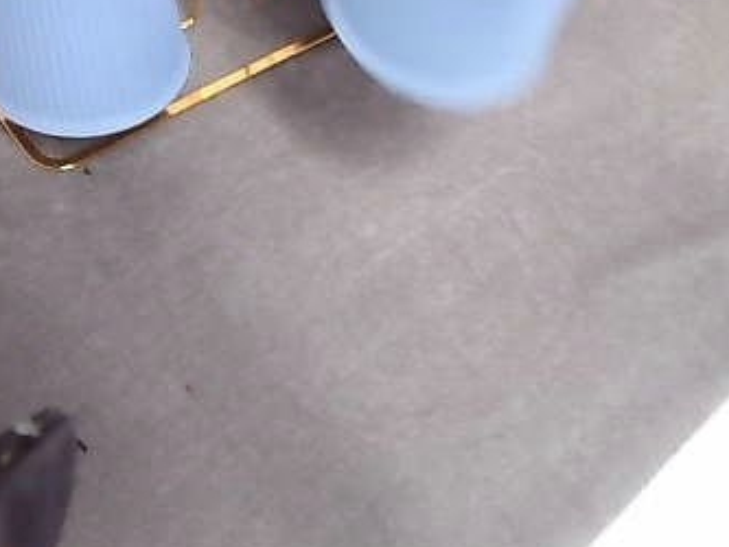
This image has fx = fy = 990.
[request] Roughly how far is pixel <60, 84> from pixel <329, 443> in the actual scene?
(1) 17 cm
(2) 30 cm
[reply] (1)
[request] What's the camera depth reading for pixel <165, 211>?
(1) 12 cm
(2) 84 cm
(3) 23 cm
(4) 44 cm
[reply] (4)
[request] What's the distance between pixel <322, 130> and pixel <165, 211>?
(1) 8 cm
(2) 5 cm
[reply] (1)
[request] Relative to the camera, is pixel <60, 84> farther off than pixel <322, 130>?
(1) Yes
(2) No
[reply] (2)
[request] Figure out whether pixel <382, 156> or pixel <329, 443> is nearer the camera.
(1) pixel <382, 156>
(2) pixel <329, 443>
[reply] (2)
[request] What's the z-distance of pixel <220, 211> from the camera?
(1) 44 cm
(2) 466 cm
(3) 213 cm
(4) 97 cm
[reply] (1)
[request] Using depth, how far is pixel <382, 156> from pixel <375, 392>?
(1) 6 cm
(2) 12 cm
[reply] (2)
